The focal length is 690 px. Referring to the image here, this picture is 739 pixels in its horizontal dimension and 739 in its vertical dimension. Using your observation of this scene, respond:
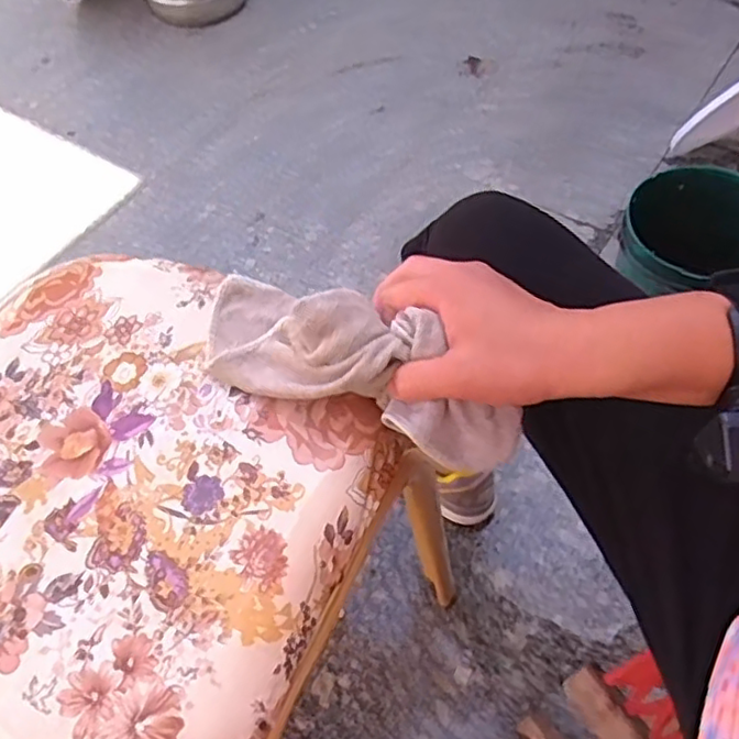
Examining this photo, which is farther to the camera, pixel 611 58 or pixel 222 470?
pixel 611 58

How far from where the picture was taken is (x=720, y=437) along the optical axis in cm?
34.5

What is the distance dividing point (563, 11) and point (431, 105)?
1.254 ft

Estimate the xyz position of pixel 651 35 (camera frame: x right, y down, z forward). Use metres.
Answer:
(0.592, -0.700, 1.440)

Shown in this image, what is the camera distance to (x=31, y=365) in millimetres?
431

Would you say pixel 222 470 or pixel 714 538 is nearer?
pixel 222 470

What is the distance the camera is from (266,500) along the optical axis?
37.0cm

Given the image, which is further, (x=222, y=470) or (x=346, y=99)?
(x=346, y=99)

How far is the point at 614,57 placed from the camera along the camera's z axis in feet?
4.565

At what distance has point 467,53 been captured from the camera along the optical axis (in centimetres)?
144.9

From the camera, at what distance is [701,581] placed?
434 mm

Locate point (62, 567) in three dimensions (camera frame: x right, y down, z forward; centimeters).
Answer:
(-15.8, 10.2, 35.3)

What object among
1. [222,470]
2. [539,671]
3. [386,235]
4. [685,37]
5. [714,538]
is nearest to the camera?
[222,470]

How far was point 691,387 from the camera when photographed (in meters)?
0.360

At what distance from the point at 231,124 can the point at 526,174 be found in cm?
59.3

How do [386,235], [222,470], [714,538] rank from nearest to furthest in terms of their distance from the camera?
[222,470], [714,538], [386,235]

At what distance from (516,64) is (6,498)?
133.6cm

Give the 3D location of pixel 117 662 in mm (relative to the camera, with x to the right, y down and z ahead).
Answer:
(-120, 140, 327)

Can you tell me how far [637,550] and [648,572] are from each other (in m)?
0.016

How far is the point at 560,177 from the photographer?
1221 mm

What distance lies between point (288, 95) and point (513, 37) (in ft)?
1.635

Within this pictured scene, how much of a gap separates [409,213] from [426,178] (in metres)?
0.093

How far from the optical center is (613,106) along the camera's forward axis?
133.2 cm
